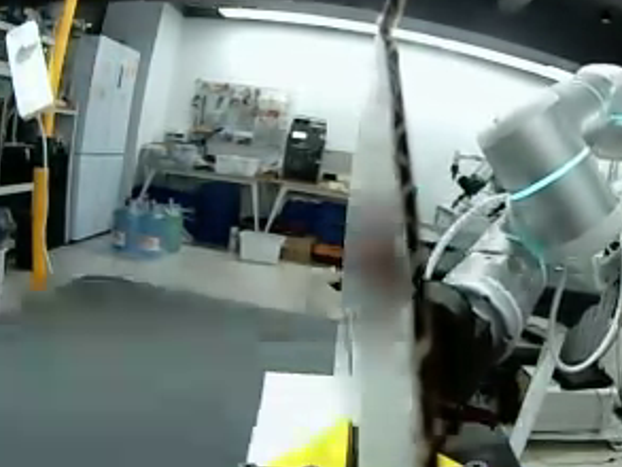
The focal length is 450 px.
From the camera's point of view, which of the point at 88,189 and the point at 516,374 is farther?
the point at 88,189

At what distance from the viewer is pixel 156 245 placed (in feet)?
12.128

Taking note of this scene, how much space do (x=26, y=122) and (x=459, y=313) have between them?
12.440 feet

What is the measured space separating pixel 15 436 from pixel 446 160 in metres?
4.834

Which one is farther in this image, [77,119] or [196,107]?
[196,107]

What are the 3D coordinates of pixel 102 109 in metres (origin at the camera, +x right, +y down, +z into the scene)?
(-1.984, -1.183, 3.819)

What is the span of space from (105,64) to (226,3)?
1572mm

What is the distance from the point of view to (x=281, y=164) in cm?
457.0

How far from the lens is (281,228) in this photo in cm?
452.3

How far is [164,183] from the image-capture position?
4.573 meters

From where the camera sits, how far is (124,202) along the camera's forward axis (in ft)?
14.100

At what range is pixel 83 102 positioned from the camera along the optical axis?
3549 millimetres

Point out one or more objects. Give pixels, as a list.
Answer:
- panel (391,189)

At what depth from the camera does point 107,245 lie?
3.884m

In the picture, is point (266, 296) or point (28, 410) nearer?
point (28, 410)

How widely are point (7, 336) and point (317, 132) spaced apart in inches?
161.09

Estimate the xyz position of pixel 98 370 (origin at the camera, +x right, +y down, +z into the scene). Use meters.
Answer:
(-0.243, 0.148, 0.449)

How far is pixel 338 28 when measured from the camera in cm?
469.0
